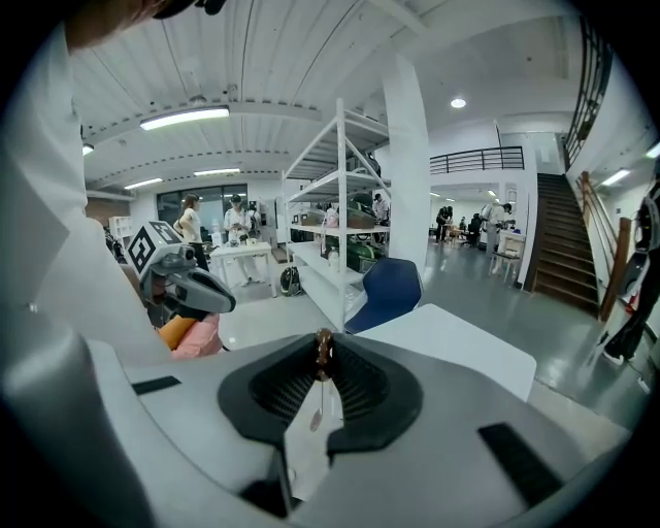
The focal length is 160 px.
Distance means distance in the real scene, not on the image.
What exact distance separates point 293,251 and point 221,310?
2.361 meters

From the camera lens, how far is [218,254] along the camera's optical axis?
1.819 metres

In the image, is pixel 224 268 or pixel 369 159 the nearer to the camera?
pixel 369 159

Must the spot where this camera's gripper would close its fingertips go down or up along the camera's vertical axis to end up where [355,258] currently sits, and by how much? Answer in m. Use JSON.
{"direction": "up", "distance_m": 0.073}

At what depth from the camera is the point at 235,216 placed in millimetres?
2312

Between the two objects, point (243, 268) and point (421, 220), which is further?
point (243, 268)

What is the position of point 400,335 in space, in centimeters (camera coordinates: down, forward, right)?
(32.3, 59.7, 30.6)

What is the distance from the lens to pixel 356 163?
114.1 centimetres

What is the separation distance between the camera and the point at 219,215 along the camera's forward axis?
4.911 meters

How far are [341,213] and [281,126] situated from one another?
2.655m

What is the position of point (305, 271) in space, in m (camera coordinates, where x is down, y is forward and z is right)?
(0.198, 2.711, -0.414)

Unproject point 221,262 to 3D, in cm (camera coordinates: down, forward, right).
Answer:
(3.3, 226.6, -177.7)

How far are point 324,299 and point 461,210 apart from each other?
6721 millimetres

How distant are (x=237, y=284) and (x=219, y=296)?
2.995m

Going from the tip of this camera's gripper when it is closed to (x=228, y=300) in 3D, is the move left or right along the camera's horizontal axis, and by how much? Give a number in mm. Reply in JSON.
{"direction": "left", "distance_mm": 142}

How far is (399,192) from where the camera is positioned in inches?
43.47

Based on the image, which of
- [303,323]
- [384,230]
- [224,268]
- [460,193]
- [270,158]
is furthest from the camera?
[460,193]

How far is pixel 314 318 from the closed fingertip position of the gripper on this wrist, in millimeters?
1813

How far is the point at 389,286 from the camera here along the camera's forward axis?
3.674 ft

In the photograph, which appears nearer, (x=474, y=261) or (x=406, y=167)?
(x=406, y=167)

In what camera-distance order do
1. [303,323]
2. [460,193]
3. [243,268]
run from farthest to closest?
[460,193] > [243,268] > [303,323]

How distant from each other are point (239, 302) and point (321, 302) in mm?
1298

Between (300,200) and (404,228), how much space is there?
179.1 centimetres

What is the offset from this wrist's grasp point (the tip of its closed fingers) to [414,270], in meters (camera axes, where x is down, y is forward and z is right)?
(0.022, 0.946, 0.624)

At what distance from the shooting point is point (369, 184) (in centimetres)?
137.6

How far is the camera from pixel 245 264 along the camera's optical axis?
2623mm

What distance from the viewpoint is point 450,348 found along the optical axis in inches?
19.07
